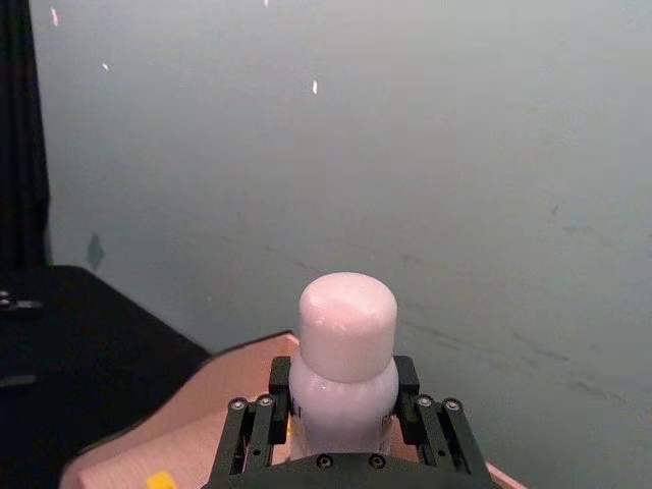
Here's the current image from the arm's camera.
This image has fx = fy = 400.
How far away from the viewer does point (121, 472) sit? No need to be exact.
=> Close to 27 cm.
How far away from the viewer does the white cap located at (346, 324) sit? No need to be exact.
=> Close to 13 cm.
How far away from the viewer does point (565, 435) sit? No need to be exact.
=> Close to 31 cm.
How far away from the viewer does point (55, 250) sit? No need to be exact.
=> Close to 88 cm.
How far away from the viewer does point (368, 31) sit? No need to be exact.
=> Close to 35 cm.
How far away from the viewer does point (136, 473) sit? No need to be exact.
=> Close to 27 cm.
